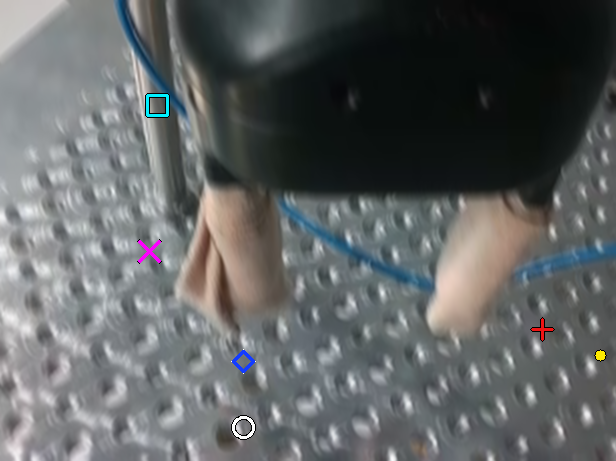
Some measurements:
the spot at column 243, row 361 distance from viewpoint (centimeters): 20.9
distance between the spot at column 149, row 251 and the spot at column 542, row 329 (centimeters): 15.3
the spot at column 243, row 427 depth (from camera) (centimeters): 19.5
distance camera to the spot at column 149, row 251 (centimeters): 23.5
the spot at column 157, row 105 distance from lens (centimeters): 20.7
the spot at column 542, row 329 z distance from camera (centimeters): 22.8
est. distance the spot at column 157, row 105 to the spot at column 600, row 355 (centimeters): 18.3
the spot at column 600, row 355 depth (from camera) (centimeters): 22.3
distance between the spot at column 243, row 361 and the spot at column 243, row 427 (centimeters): 2.3
